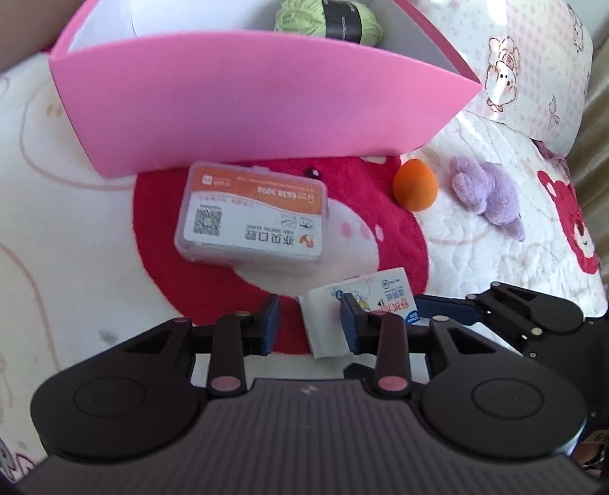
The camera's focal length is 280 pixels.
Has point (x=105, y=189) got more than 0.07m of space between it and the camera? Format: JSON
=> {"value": true}
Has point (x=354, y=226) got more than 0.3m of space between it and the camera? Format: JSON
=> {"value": false}
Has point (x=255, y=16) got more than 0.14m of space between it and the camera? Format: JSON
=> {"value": true}
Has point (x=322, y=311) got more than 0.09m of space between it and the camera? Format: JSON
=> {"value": true}
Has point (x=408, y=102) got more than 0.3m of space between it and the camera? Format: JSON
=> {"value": false}
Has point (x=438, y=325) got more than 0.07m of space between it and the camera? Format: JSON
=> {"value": true}
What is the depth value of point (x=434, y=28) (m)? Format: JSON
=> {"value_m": 0.20}
